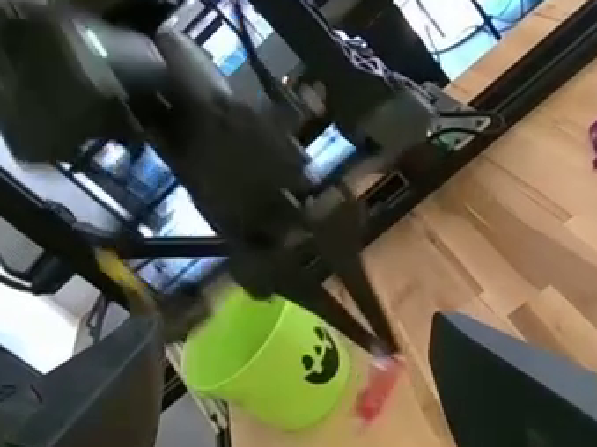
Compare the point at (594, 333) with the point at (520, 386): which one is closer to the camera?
The point at (520, 386).
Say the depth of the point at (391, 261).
About 652 millimetres.
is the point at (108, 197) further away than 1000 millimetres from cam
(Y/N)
Y.
